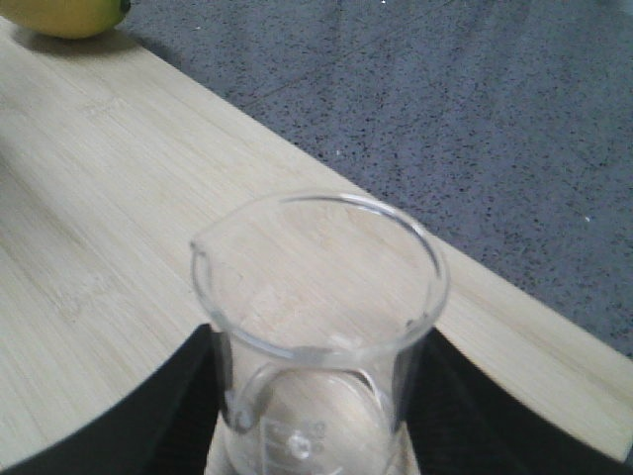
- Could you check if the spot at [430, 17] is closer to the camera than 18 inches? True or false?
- true
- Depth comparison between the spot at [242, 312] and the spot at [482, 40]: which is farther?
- the spot at [482, 40]
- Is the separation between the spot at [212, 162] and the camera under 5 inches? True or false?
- false
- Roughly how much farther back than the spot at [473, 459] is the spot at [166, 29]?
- 10.2 inches
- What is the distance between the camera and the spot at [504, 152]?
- 9.9 inches
